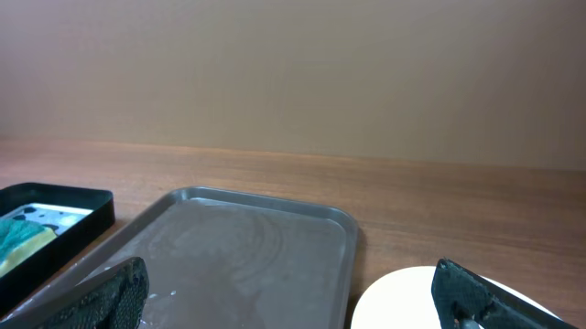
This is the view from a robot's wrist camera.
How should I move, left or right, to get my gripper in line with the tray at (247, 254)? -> Left.
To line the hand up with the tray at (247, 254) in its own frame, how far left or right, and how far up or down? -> Left: 0.053m, down: 0.179m.
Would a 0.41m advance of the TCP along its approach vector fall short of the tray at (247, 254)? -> No.
